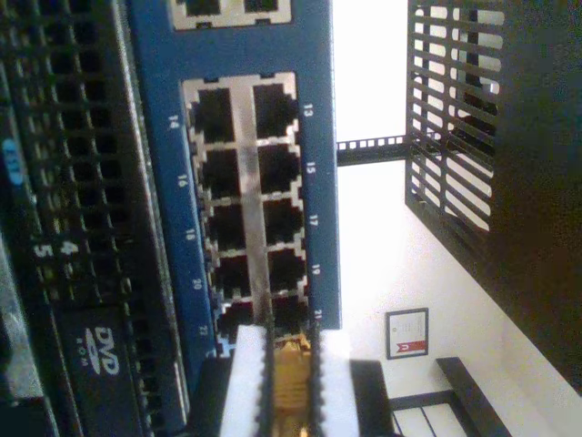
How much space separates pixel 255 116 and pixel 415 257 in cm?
446.3

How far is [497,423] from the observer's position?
170.71 inches

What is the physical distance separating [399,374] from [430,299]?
0.73 metres

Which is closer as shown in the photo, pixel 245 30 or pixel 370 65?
pixel 245 30

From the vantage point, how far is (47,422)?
139mm

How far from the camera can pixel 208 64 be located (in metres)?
0.12

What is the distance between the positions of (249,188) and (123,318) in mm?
43

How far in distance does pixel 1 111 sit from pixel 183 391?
0.08 metres

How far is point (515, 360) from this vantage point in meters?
4.72

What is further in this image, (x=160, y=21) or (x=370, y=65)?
(x=370, y=65)

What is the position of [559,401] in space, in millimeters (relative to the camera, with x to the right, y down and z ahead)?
(1908, 1347, 4061)

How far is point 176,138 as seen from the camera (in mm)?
129

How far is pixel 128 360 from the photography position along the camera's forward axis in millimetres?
137

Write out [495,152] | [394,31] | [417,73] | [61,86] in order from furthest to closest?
[394,31]
[417,73]
[495,152]
[61,86]

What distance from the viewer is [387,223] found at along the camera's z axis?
13.996 feet

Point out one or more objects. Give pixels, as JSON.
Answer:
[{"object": "thin yellow-orange cable", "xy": [291, 381]}]

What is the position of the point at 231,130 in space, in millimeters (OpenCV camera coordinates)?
(-16, -21, 132)

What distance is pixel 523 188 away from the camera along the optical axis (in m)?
0.36
